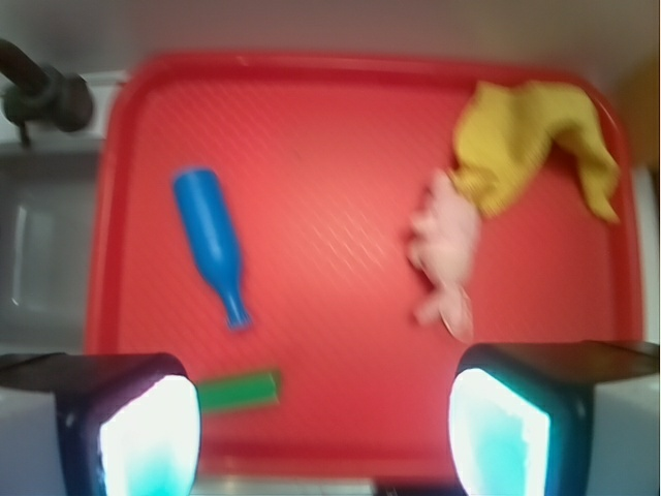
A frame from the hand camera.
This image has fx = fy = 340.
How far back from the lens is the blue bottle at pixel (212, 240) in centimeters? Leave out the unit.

24.3

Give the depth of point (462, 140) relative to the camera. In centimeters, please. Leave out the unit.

26.6

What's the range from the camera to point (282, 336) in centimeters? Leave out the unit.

26.0

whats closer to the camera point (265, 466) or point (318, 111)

point (265, 466)

